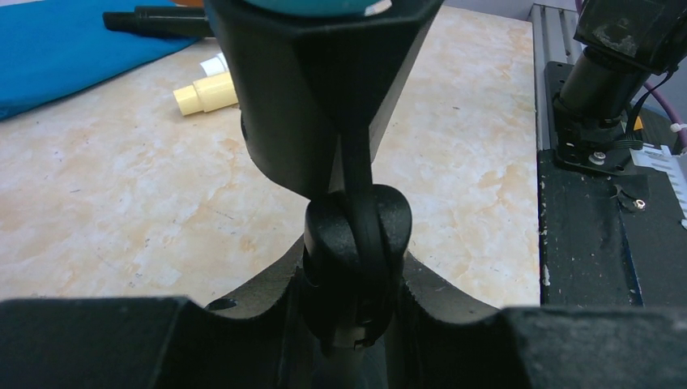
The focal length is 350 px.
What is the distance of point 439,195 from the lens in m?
0.30

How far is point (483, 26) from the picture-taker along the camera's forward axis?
52.5 cm

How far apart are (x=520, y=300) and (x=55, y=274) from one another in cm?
31.5

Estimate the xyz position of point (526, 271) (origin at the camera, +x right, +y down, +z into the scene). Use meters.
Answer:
(0.130, 0.057, 0.255)

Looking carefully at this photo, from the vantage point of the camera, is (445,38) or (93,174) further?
(445,38)

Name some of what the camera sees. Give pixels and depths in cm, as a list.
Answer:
- cream microphone (207, 93): 33.5 cm
- clip (316, 105): 7.2 cm

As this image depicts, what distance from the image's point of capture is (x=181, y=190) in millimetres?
284

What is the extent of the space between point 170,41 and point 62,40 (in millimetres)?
107

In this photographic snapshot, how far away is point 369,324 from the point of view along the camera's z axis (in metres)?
0.09

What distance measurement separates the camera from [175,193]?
0.28m

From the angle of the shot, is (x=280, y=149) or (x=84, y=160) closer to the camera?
(x=280, y=149)

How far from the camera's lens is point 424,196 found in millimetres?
297

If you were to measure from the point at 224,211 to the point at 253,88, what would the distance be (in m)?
0.22

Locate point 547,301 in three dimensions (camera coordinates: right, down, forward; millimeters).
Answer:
(136, 74, 238)

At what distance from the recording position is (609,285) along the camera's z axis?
0.25m

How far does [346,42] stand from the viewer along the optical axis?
6.3cm

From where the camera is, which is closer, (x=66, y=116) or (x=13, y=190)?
(x=13, y=190)

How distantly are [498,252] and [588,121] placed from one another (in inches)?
7.64
